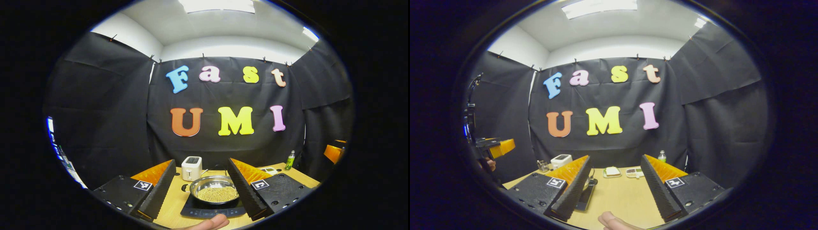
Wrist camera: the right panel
what's the real distance the green bottle at <662, 156> to the divided tray at <633, 172>
Use m.
Answer:
The distance is about 0.265 m.
which of pixel <664, 78> and the divided tray at <633, 172> does the camera see from farther away
Answer:
pixel <664, 78>
Please report the distance between the lens and the green bottle at <662, 156>. Use m.
Answer:
0.628 m or so.
